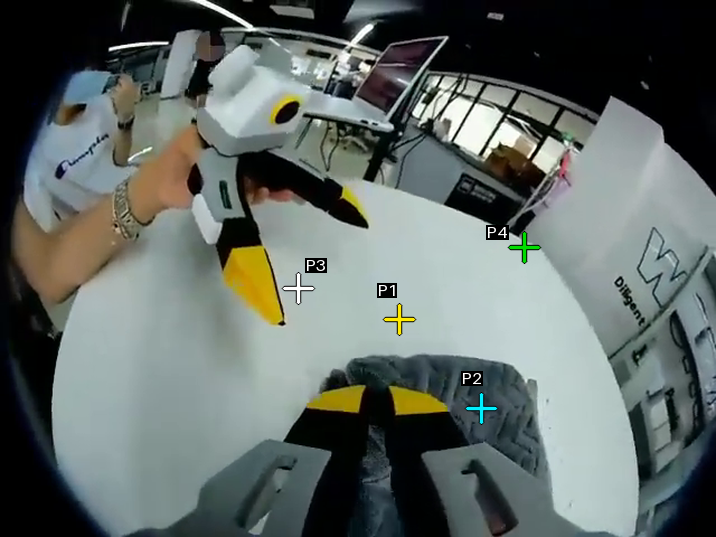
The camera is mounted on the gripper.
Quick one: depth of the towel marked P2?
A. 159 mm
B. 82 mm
A. 159 mm
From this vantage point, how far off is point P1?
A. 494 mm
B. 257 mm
B. 257 mm
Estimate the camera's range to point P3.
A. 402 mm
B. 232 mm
B. 232 mm
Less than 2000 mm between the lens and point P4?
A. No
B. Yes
B. Yes
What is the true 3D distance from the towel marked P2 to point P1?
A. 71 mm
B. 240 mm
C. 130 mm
C. 130 mm
